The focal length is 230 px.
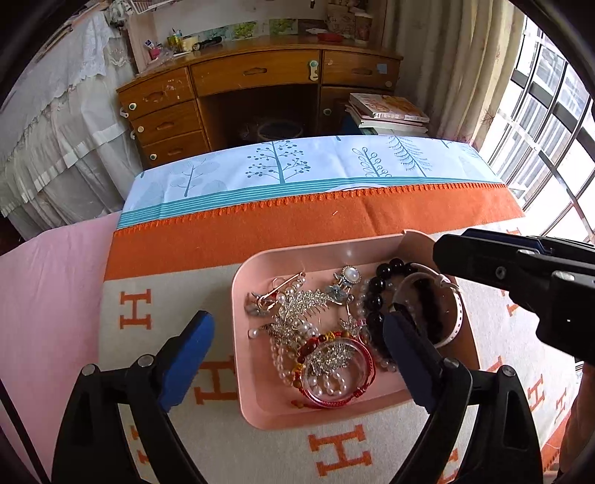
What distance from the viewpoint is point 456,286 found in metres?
0.138

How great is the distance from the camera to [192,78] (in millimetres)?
621

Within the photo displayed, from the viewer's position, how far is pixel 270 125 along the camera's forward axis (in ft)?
3.617

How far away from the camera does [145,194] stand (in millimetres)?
276

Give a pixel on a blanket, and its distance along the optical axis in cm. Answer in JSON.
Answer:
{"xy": [156, 290], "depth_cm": 20.4}

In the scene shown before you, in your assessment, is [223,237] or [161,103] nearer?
[223,237]

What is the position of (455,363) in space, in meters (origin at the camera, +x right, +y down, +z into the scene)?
(0.059, 0.041, 0.062)

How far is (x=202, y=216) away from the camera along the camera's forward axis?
0.248 m

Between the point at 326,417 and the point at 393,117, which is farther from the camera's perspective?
the point at 393,117

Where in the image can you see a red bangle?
(336, 376)

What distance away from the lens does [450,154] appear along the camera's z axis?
32.4cm

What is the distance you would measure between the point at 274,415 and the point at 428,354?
5.36 inches

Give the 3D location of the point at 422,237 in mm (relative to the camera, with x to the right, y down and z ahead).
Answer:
(109, -13, 176)

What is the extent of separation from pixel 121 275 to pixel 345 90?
3.158 ft

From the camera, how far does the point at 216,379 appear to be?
16.5 centimetres

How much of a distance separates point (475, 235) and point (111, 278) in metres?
0.345

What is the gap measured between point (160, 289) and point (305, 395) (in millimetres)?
173

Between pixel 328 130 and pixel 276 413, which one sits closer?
pixel 276 413

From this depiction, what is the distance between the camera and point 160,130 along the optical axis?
781 millimetres

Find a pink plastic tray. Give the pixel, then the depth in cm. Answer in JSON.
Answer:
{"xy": [256, 395], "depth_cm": 15.7}
